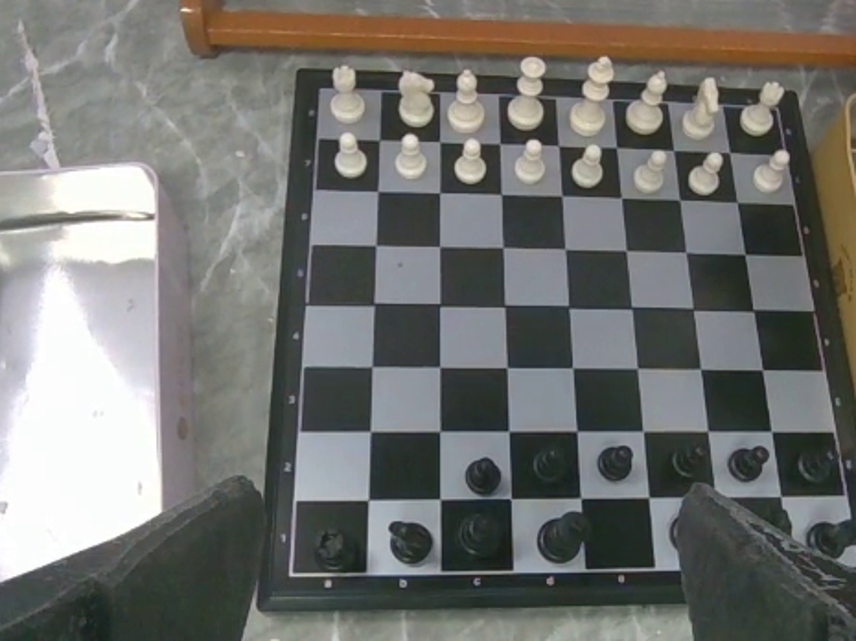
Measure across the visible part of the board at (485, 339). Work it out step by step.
True size ≈ 27.8 cm
Edge pixels: (277, 339), (842, 339)
Size in the image = 842 − 277 = 565 px
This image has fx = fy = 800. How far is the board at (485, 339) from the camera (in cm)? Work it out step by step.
Distance = focal length × true size / size in the image = 800 × 27.8 / 565 = 39.4 cm
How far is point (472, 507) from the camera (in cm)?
35.4
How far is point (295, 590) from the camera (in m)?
0.335
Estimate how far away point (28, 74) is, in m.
0.429
